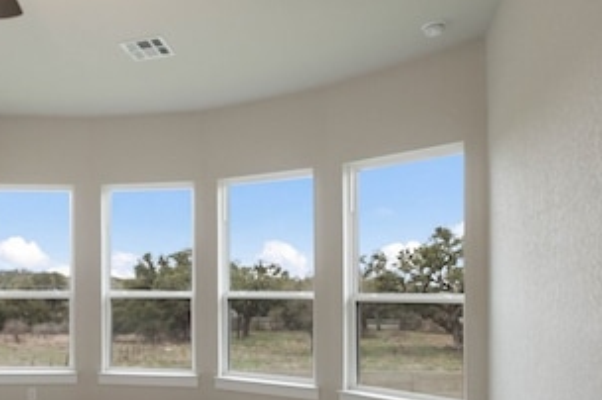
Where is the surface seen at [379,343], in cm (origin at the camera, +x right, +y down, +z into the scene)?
(52, 101, 431)

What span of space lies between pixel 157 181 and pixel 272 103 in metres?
1.14

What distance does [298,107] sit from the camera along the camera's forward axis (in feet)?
15.7

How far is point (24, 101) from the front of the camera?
4.61 m

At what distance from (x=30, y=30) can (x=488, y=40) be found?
262cm

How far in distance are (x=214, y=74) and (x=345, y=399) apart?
2.44 m

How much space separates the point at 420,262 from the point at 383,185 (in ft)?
1.99

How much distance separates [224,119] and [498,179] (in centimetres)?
230

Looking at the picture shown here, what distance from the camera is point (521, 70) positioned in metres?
3.07

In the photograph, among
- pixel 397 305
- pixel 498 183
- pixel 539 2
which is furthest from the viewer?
pixel 397 305

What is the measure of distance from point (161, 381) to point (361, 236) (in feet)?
6.67

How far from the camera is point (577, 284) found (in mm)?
2239

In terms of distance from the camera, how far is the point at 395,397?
414 centimetres

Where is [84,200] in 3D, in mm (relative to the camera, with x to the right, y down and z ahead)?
(-1877, -1, 5020)

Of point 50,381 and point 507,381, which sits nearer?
point 507,381

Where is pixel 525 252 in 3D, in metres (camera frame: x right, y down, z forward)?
(0.96, 0.25, 2.94)

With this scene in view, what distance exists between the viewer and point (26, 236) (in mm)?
4976

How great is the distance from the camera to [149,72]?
13.6ft

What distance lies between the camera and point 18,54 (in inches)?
145

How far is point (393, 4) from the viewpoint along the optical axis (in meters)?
3.46

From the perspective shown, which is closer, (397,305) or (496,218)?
(496,218)

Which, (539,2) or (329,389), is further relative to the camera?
(329,389)

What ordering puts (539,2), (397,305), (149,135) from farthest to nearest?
(149,135)
(397,305)
(539,2)
